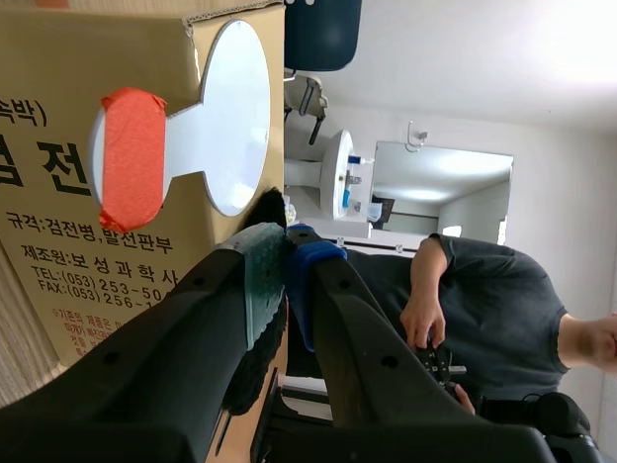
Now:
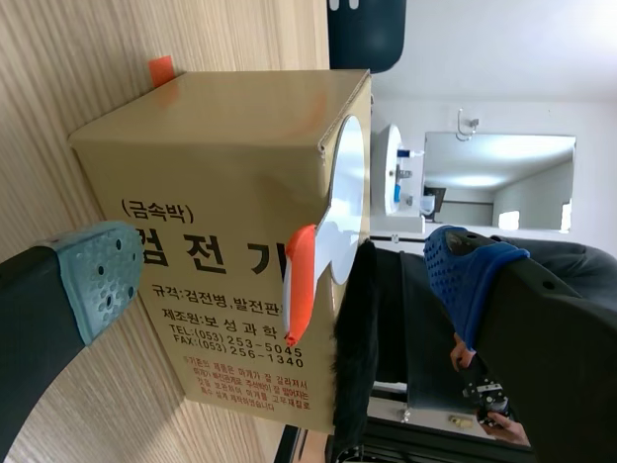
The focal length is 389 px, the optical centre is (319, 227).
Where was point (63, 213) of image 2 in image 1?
out of view
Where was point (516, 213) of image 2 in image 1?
[458, 227]
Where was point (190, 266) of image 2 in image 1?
[49, 186]
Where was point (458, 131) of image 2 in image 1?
[407, 142]
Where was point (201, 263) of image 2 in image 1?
[61, 182]
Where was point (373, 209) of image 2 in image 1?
[322, 213]
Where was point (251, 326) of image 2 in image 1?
[125, 266]
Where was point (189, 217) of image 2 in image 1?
[41, 117]
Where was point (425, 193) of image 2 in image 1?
[373, 200]
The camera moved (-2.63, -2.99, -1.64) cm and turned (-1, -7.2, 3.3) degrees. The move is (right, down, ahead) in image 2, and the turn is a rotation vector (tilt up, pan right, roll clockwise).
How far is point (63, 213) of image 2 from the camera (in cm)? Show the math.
Same point in image 1: out of view, so can't triangulate
Estimated depth: about 15.1 cm
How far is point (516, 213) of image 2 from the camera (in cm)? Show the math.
Same point in image 1: (458, 227)
Lens distortion: small
Corrected for the turn = (458, 227) rotated by (1, 7.2, -3.3) degrees = (516, 210)
Shift in y = 210 - 213 = -3 px, too small to triangulate
Estimated depth: about 262.9 cm
